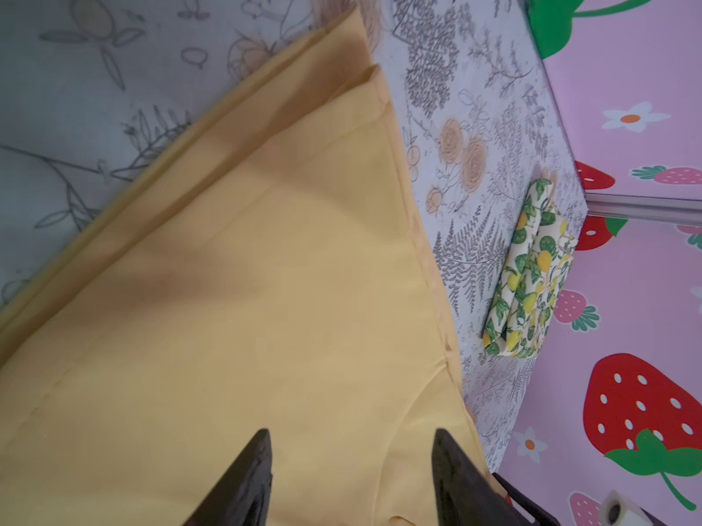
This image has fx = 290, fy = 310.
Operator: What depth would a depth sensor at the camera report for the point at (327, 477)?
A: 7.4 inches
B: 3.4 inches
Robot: A
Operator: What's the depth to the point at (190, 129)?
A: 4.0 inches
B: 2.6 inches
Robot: A
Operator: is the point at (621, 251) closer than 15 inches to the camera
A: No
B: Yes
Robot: A
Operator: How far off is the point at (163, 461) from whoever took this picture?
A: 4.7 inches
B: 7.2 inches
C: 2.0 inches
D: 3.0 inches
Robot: A
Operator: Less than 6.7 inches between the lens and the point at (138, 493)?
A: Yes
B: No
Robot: A
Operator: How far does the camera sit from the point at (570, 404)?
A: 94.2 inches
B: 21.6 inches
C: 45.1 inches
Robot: B
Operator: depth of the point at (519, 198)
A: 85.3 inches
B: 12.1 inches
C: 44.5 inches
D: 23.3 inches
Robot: B
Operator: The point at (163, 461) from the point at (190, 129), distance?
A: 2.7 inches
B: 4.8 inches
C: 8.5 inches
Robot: B
